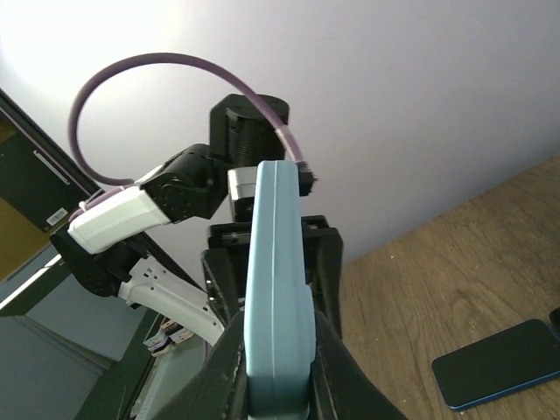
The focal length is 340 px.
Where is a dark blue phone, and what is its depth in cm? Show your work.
Position in the image: (518, 358)
Opposite edges: (489, 337), (509, 392)
Apparent size = sqrt((509 - 489)^2 + (392 - 337)^2) = 59 px
True size: about 6.8 cm
Distance = focal length * true size / apparent size = 340 * 6.8 / 59 = 39.2 cm
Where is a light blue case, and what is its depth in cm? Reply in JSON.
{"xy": [278, 332], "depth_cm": 6.4}
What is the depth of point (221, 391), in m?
0.060
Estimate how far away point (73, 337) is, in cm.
323.9
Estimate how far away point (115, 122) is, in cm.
72.7
